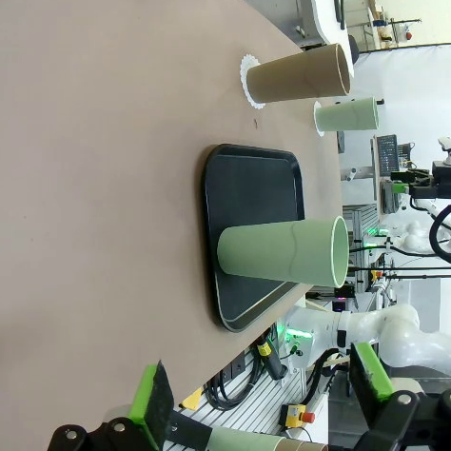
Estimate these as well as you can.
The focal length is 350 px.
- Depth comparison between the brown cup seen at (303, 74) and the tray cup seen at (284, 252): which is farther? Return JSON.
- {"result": "brown cup"}
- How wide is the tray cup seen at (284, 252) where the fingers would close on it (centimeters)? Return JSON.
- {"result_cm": 7.2}
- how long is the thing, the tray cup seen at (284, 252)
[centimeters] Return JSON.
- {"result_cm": 17.4}
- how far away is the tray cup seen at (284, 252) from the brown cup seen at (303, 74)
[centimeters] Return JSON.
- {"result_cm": 27.9}
